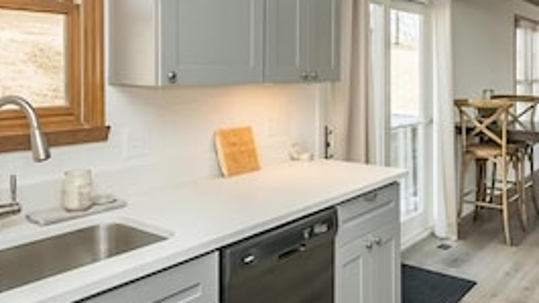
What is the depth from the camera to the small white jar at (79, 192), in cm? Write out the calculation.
Edge pixels: (80, 168), (80, 210)
Actual span parallel to the image plane ≈ 14.8 cm
Span in the image = 210 - 168 = 42 px
Focal length ≈ 520 px
Depth = focal length * actual span / span in the image = 520 * 14.8 / 42 = 183.2 cm
